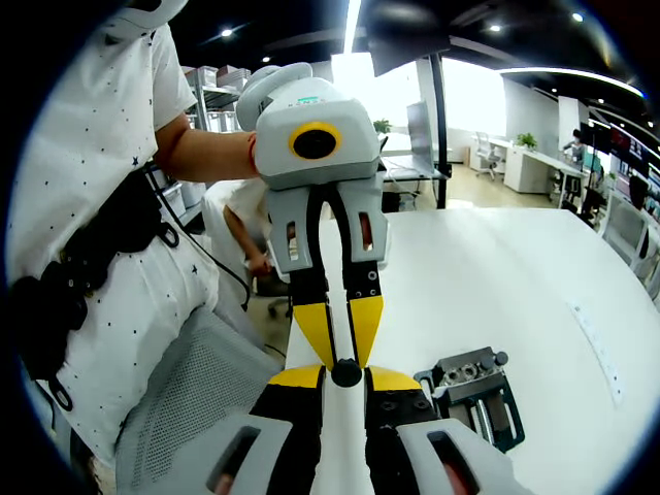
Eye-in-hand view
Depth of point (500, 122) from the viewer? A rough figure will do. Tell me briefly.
Its depth is about 3082 mm.
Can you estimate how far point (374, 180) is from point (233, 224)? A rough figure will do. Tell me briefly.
Around 805 mm, point to point.
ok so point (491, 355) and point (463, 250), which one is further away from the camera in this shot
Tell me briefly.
Point (463, 250), I'd say.
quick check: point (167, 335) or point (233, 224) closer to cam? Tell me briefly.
Point (167, 335) is nearer the lens.
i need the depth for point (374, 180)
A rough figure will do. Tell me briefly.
Maybe 145 mm.
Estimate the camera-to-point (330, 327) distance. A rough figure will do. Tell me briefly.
I'd say 129 mm.
